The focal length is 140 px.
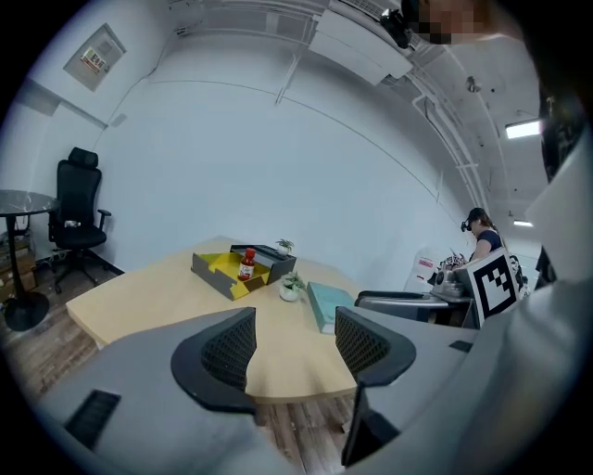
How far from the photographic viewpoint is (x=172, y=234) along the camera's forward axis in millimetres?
958

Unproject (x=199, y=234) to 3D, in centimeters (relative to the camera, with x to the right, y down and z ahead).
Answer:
(-80.5, -2.9, 101.7)

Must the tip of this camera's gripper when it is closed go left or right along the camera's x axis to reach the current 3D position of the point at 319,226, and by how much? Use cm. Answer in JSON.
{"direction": "right", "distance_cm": 18.8}

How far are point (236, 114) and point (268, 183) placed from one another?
719 mm

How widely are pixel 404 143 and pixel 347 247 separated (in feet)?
5.302

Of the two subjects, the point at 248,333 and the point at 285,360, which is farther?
the point at 285,360

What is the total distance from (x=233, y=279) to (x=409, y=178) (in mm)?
2123

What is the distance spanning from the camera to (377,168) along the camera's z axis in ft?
4.274

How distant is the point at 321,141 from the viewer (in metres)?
1.135

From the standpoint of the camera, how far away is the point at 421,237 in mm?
1623

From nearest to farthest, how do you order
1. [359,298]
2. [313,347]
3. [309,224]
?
[359,298], [313,347], [309,224]

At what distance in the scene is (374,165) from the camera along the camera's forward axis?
1291mm

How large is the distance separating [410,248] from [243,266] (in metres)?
2.048

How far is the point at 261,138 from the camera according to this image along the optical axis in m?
1.021

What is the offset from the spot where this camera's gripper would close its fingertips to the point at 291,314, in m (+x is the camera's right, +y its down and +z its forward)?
(-0.024, 0.153, 0.235)

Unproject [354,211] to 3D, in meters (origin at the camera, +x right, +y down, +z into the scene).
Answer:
(0.560, -0.253, 1.301)

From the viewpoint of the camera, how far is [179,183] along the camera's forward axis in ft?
3.009

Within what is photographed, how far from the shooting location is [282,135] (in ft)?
3.457

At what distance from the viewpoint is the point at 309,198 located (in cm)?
118.4

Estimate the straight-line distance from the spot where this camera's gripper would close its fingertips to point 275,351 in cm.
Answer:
19.0

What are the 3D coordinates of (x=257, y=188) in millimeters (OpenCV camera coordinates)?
(-326, -398, 1076)

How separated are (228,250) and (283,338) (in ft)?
1.932

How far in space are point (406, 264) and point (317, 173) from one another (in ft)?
5.475

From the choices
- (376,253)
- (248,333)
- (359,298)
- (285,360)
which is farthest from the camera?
(376,253)

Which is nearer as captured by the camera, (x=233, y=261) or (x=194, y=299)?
(x=194, y=299)

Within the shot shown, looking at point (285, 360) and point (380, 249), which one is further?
point (380, 249)

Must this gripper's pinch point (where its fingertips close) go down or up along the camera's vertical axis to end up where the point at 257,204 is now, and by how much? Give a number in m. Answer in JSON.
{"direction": "up", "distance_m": 0.323}
